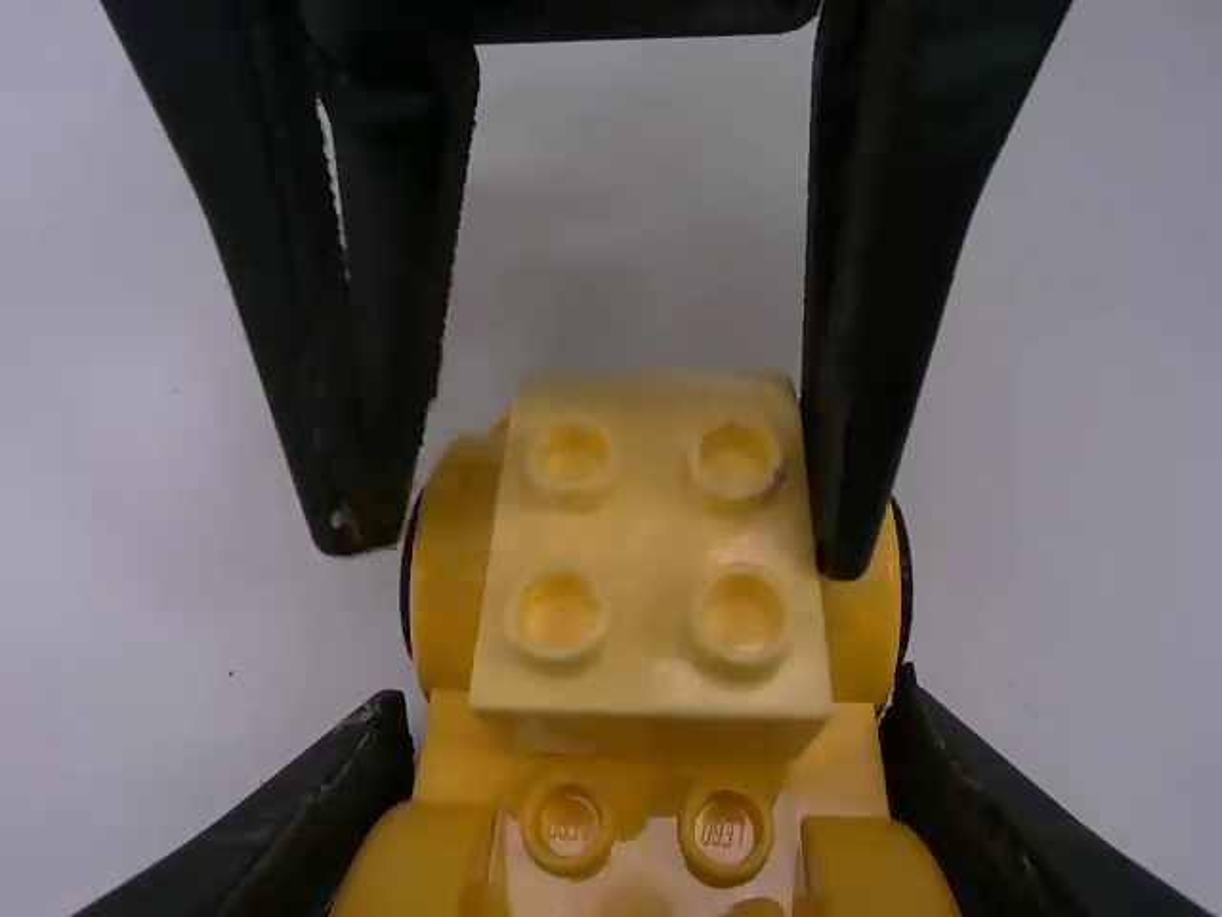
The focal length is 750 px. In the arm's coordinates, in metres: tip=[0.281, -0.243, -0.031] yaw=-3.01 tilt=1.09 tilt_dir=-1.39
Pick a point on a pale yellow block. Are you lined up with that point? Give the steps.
Pale yellow block: at (650, 644)
Going straight down, the gripper lands at: (631, 736)
Gap right in the picture ~ 0.004 m
Gap up in the picture ~ -0.002 m
Picture right, in the arm's axes = (cos(yaw), sin(yaw)) = (cos(-3.01), sin(-3.01)) = (-0.991, -0.131)
Picture up, in the arm's axes = (-sin(yaw), cos(yaw)) = (0.131, -0.991)
Move = gap right * picture right + gap up * picture up = 0.004 * (-0.991, -0.131) + (-0.002) * (0.131, -0.991) = (-0.004, 0.001) m
Goal = tip + move = (0.281, -0.243) + (-0.004, 0.001) = (0.277, -0.242) m
Distance to move = sqrt((-0.004)**2 + 0.001**2) = 0.004 m
Lined up (within 0.02 m)? 0.004 < 0.02, so yes
